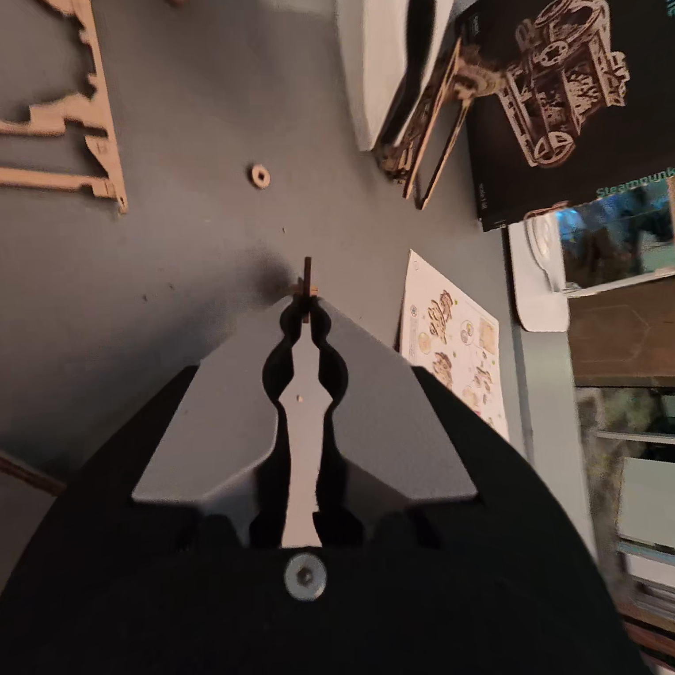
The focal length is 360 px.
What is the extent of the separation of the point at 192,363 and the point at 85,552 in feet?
0.289

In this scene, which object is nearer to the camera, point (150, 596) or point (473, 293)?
point (150, 596)

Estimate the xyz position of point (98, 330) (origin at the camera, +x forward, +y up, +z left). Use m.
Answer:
(0.115, 0.003, 0.082)

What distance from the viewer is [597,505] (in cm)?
304.0

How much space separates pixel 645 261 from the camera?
15.657 ft

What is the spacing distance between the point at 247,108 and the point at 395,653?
19.7cm

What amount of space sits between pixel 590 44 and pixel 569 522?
1.120 feet

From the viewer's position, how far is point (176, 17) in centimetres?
14.1

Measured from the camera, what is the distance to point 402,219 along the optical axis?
247 mm

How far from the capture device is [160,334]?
0.424 feet

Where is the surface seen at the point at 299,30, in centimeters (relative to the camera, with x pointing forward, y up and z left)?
(19.2, 17.2, 2.2)

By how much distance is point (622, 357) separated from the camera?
2.242 meters

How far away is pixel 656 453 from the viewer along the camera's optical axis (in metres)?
4.466

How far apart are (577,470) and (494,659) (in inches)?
20.15

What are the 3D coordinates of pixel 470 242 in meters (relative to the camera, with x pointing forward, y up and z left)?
(0.318, 0.084, -0.113)

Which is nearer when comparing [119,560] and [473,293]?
[119,560]

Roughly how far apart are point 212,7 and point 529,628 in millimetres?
230

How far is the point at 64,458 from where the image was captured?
0.106 m

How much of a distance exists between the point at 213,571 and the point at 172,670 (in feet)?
0.035

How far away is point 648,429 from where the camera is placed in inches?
188.19
